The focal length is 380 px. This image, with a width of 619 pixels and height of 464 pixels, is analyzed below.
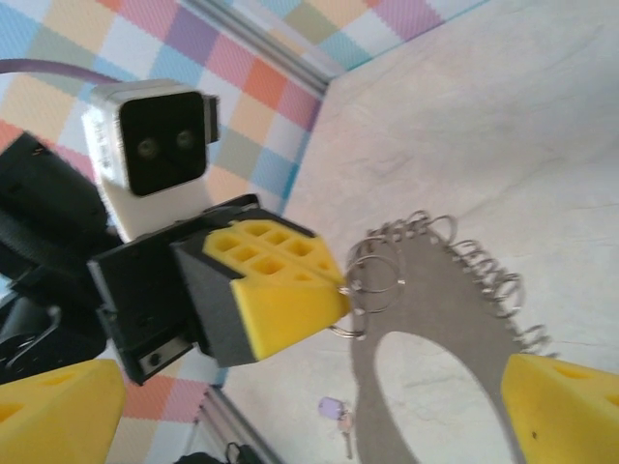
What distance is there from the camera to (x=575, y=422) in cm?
6.9

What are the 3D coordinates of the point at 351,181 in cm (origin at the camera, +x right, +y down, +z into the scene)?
(7.9, -8.9, 64.8)

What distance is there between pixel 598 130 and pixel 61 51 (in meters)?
0.779

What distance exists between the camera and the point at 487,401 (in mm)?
343

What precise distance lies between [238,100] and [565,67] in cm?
59.9

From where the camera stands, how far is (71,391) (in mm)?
75

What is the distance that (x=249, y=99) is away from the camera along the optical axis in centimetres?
82.6

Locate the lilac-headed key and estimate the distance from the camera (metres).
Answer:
[333, 411], 0.488 metres

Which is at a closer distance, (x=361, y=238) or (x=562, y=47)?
(x=562, y=47)

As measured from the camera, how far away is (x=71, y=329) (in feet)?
0.760

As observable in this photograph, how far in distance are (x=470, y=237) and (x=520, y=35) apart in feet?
0.877

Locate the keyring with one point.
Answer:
(400,282)

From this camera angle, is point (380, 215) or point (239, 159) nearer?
point (380, 215)

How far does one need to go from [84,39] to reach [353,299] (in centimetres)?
74.8

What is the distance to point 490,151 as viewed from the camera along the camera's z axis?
1.447ft

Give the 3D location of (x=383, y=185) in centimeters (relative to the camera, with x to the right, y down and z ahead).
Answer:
(11.9, -7.3, 57.6)

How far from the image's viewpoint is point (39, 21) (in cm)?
62.6

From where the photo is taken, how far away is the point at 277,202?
34.39 inches

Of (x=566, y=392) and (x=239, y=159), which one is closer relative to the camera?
(x=566, y=392)
